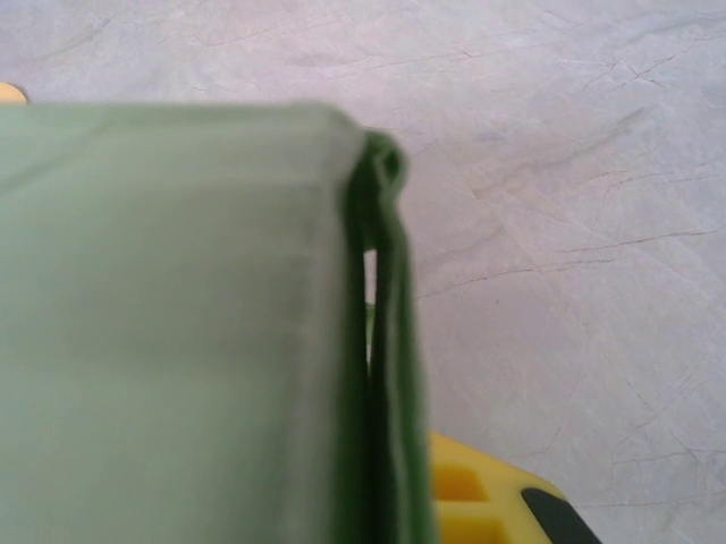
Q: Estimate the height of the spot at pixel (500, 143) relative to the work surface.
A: 0.0 in
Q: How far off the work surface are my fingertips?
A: 3.3 in
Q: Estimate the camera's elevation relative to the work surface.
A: 7.2 in
